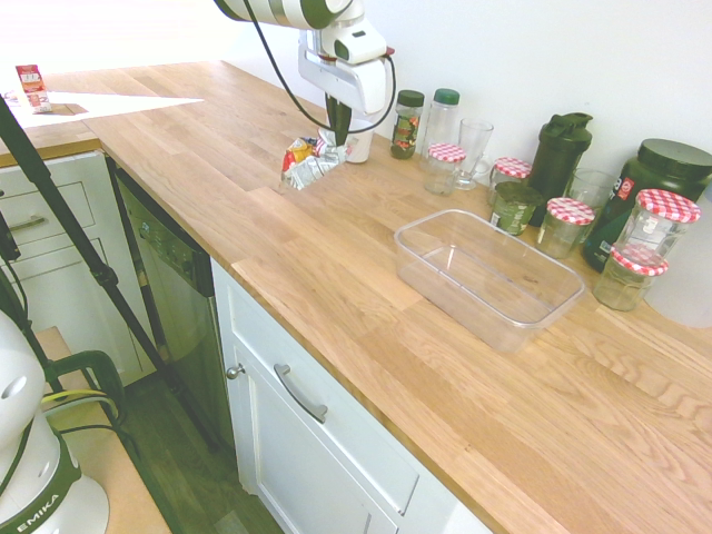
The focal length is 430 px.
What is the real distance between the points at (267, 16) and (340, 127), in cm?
23.4
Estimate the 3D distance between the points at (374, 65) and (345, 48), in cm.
4.7
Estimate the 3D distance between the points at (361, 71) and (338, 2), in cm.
10.6
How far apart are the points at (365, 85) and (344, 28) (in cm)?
8.0
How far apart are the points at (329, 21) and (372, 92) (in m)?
0.125
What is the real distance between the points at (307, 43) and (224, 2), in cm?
17.6
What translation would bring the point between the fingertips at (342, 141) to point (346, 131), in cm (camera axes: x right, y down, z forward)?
0.9, -1.1, -2.4
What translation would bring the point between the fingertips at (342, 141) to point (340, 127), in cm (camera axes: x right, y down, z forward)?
-0.1, -1.3, -4.1
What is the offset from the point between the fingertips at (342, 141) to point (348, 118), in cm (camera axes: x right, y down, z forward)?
1.3, -2.7, -4.7
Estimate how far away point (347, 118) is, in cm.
74.0
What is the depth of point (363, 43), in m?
0.599
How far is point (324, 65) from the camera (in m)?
0.690
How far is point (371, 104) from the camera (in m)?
0.640
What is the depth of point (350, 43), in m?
0.596
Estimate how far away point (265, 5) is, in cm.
52.6
